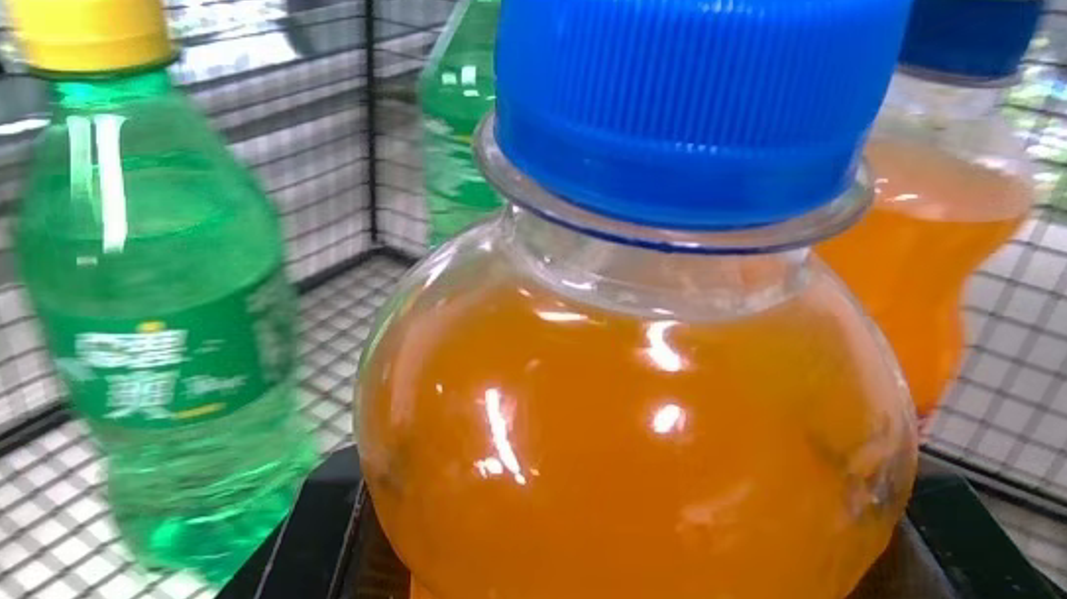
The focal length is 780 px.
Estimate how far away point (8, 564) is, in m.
0.236
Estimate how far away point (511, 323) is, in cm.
6.6
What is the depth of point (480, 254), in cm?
7.1
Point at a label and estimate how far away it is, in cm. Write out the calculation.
Position in the image: (191, 366)
Edges: (61, 375), (292, 340)
Span in pixels = √((292 - 61)² + (375 - 340)²) = 234 px
Physical span ≈ 5.5 cm
Depth = focal length × physical span / span in pixels = 780 × 5.5 / 234 = 18.3 cm
